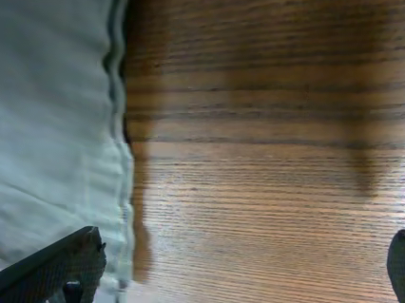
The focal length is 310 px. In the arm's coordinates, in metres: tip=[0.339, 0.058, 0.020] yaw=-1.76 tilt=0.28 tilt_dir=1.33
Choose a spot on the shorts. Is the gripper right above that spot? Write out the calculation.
Shorts: at (31, 104)
Spot straight below the gripper: (268, 187)
Gap right in the image ≈ -0.113 m
Gap up in the image ≈ 0.023 m
Image right, in the arm's axes = (cos(yaw), sin(yaw)) = (cos(-1.76), sin(-1.76)) = (-0.188, -0.982)
Image up, in the arm's axes = (-sin(yaw), cos(yaw)) = (0.982, -0.188)
Move = gap right · image right + gap up · image up = -0.113 · (-0.188, -0.982) + 0.023 · (0.982, -0.188) = (0.044, 0.107) m
Target = tip + move = (0.339, 0.058) + (0.044, 0.107) = (0.383, 0.165) m
Length of the move = √(0.044² + 0.107²) = 0.116 m
Lined up (within 0.02 m)? 0.116 ≥ 0.02, so no
